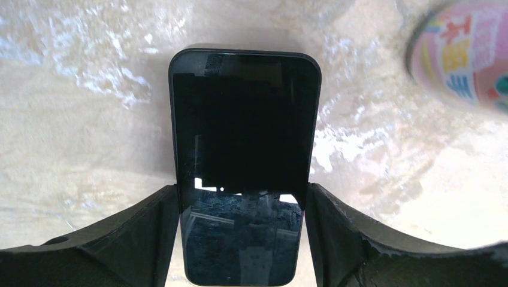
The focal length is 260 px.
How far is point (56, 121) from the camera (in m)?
0.134
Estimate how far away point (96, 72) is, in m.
0.125
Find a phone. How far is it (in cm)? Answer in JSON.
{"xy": [244, 92], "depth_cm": 12.1}
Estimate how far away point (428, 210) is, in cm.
19.6
